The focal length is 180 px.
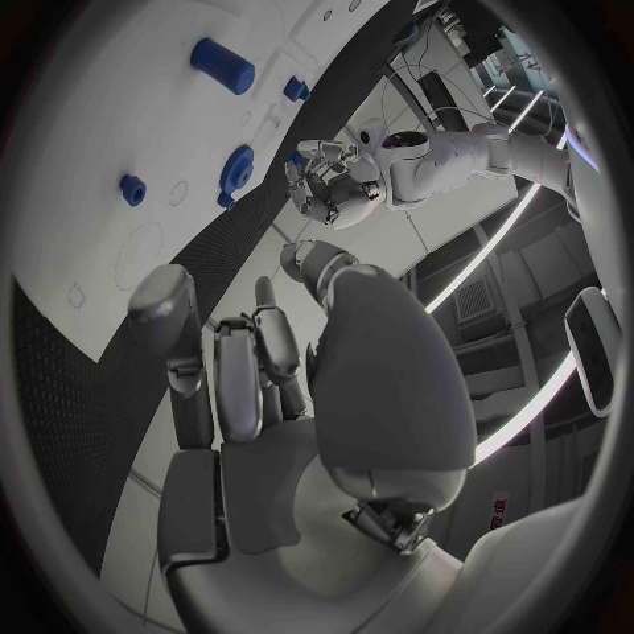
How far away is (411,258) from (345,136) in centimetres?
108.8

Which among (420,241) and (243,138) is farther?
(420,241)

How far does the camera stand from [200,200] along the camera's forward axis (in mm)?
175

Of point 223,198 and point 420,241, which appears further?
point 420,241

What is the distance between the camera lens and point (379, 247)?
155.0cm

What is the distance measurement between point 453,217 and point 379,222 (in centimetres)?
76.8

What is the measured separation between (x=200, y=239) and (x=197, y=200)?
102 millimetres

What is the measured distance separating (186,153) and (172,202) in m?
0.04

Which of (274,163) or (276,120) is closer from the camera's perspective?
(276,120)

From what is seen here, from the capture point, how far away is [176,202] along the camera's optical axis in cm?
13.4

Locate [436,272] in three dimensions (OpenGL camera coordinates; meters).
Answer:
(2.579, 0.733, -3.135)

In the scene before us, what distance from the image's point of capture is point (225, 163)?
0.567 feet

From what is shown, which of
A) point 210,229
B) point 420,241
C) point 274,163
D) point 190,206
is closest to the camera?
point 190,206

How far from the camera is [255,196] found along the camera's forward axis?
408 millimetres

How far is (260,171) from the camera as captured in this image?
312mm

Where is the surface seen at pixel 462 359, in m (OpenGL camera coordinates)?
(2.239, -0.518, -2.057)

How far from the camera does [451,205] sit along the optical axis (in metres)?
1.24

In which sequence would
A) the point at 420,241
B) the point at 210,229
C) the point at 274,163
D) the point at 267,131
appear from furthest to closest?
1. the point at 420,241
2. the point at 274,163
3. the point at 210,229
4. the point at 267,131

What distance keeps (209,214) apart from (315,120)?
37.8 centimetres

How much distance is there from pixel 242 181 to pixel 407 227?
5.437 ft

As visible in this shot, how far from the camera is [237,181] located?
20.1cm

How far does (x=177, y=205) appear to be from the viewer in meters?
0.14

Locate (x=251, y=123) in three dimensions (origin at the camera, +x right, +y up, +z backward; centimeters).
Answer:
(-7.4, 18.7, -15.9)
